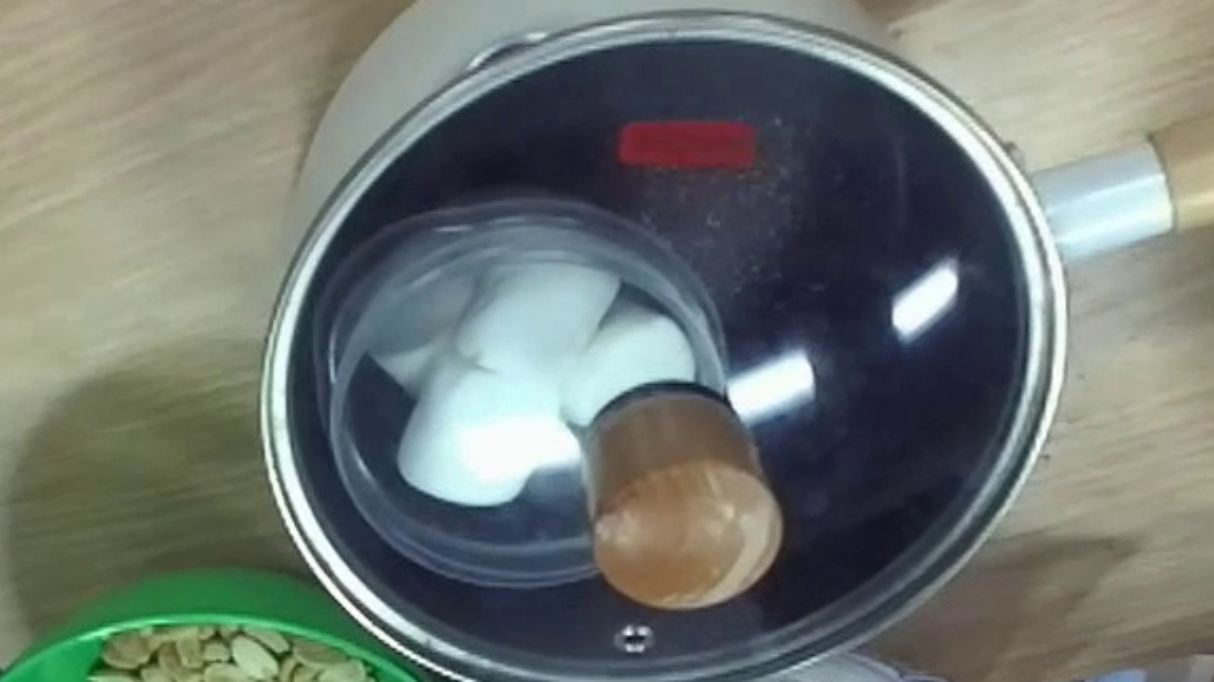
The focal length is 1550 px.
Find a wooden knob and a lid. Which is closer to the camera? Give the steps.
Wooden knob: at (687, 517), depth ≈ 28.3 cm
Lid: at (668, 337), depth ≈ 33.5 cm
Compare the depths: 28.3 < 33.5
Answer: wooden knob
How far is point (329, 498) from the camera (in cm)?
34.4
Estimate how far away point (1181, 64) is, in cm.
37.3
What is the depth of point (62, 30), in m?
0.370
